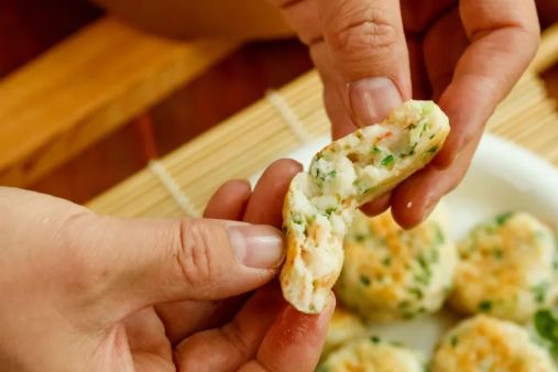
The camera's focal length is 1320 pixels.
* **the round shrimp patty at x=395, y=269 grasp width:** 4.2 cm
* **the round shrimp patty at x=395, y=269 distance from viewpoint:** 47.6 cm
